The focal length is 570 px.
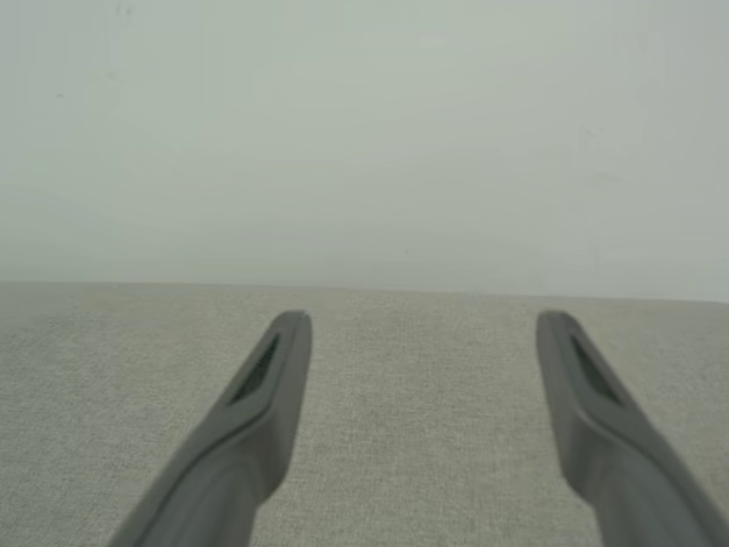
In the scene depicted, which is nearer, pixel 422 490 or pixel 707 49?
pixel 422 490

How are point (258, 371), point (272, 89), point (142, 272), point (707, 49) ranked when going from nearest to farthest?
point (258, 371), point (707, 49), point (272, 89), point (142, 272)

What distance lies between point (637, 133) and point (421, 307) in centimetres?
32.7

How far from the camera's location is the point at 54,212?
2.604ft

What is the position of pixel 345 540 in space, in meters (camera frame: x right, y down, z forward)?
(-0.010, 0.137, 0.287)

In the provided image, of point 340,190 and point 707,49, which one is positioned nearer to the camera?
point 707,49

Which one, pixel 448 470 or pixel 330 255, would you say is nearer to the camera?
pixel 448 470

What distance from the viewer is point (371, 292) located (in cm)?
56.2

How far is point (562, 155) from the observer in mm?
637

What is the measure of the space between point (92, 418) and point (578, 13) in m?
0.573

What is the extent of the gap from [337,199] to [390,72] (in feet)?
0.532

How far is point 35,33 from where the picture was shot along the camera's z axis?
2.277 feet

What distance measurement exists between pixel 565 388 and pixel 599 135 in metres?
0.607

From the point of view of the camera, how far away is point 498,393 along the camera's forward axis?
1.257ft

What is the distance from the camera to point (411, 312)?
1.660 feet

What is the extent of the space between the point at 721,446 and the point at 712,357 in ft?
0.353

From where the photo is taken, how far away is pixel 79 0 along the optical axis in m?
0.669

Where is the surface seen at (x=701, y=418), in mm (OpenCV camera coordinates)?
(223, 96, 353)

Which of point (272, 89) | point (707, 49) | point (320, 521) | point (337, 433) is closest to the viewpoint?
point (320, 521)

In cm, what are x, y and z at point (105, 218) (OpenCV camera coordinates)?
(-34.0, -7.3, 78.2)

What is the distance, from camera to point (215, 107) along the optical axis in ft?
2.260

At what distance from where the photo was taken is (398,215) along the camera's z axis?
0.704 metres

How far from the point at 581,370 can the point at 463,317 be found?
1.335 feet
